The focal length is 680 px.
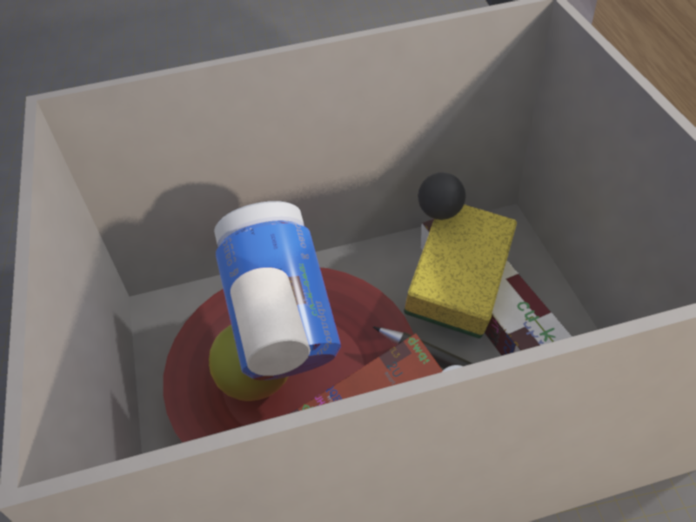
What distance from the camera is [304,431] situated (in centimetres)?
29.9

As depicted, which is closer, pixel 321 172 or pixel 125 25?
pixel 321 172

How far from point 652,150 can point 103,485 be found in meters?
0.381

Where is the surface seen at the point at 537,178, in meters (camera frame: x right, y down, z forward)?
(0.173, -0.075, 0.625)

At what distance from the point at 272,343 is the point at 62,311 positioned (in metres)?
0.130

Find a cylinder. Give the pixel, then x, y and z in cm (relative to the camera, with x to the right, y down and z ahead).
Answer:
[269, 322], at (-4.6, 3.6, 39.8)

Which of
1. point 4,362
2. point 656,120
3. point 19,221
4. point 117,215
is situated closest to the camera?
point 19,221

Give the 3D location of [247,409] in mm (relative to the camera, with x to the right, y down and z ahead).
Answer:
(-80, 118, 543)

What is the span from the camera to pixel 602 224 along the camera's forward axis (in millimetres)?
532

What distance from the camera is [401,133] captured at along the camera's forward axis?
0.577 m

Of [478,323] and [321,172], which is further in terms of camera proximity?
[321,172]

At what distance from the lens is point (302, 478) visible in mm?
333

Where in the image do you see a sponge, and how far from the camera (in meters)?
(461, 271), 0.556 meters

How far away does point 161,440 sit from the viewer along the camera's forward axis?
533 millimetres

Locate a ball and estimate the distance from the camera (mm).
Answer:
(441,196), 552 mm

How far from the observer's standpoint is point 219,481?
31.2 centimetres

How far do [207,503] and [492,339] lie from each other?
0.314 meters

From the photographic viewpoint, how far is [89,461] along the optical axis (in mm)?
389

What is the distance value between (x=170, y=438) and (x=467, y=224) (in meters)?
0.297

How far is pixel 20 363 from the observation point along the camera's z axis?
32.5 centimetres
